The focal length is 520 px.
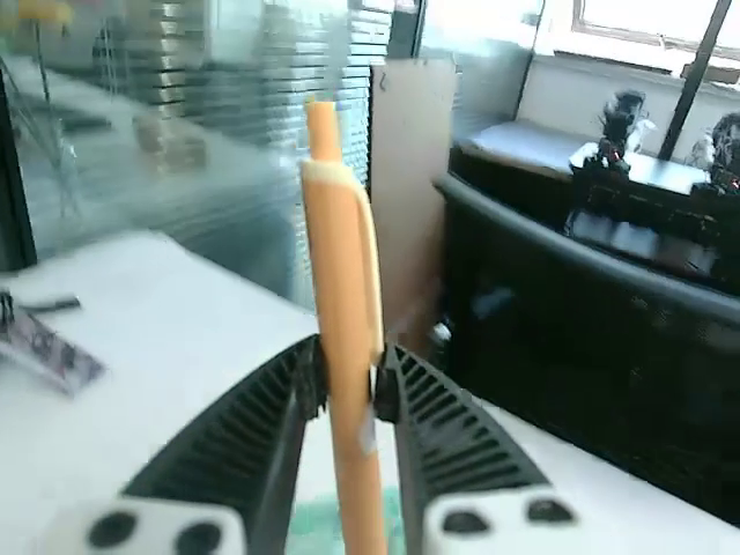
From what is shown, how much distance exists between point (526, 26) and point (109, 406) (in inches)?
62.59

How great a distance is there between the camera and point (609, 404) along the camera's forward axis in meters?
0.647

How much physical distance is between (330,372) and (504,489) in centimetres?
6.1

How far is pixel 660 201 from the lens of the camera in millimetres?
1113

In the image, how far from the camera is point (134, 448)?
0.466m

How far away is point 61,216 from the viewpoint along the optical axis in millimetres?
707

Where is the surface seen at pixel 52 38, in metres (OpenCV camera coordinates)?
(-0.395, -0.288, 0.625)

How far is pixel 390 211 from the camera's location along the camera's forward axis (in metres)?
1.185

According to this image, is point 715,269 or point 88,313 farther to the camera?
point 715,269

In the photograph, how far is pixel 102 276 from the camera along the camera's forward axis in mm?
689

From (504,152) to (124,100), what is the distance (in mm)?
1029

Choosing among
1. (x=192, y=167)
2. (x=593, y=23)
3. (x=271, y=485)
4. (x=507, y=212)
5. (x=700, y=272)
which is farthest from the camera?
(x=593, y=23)

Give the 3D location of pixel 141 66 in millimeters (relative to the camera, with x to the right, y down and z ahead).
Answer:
(-334, -294, 729)

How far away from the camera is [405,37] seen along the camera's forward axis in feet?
3.877

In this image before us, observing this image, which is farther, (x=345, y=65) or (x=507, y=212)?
(x=345, y=65)

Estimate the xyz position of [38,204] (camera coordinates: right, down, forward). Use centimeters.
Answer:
(-44.0, -9.5, 67.1)

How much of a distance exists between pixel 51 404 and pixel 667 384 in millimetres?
640

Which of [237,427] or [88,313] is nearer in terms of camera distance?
[237,427]

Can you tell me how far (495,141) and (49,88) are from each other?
3.893ft

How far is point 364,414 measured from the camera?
0.451 ft

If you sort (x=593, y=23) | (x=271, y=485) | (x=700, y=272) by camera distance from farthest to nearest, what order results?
(x=593, y=23) → (x=700, y=272) → (x=271, y=485)

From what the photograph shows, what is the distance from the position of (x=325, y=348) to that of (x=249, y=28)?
0.849 metres

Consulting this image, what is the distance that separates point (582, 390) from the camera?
661 mm
